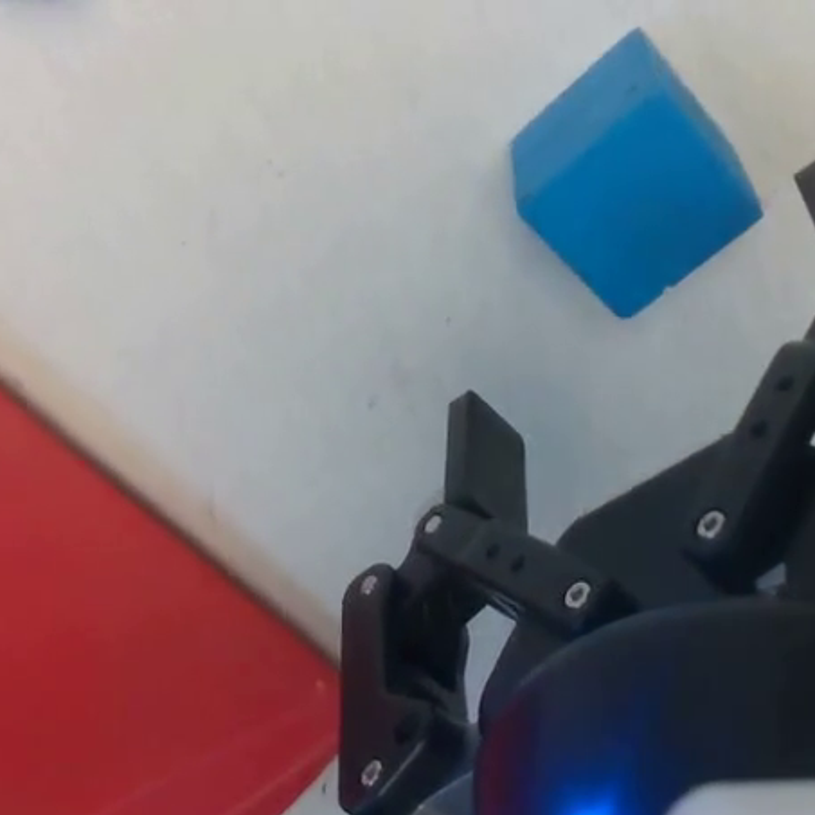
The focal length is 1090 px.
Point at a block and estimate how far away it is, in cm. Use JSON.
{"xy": [634, 184], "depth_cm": 29.0}
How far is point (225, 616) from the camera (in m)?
0.454
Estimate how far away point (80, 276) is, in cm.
36.2
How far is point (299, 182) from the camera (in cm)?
34.3
